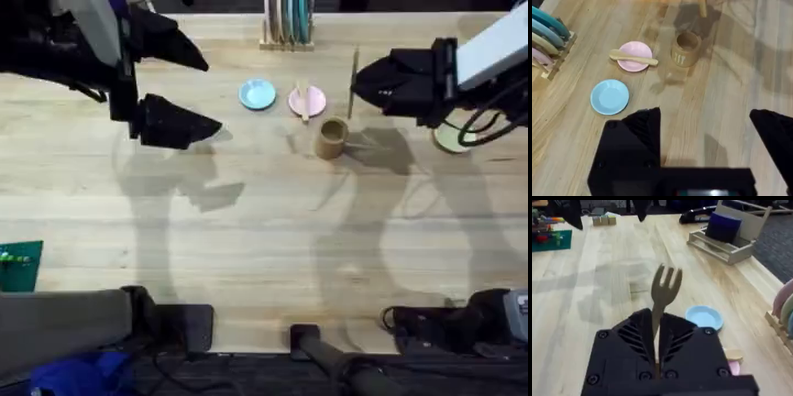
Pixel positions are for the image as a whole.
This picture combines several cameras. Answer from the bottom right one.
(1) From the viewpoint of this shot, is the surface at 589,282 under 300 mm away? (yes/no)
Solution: no
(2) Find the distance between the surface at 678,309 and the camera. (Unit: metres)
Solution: 0.47 m
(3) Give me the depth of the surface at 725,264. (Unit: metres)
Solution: 0.64 m
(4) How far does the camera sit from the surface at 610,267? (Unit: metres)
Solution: 0.60 m
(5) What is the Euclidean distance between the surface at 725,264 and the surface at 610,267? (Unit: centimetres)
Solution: 34 cm
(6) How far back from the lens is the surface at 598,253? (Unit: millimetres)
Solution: 660 mm
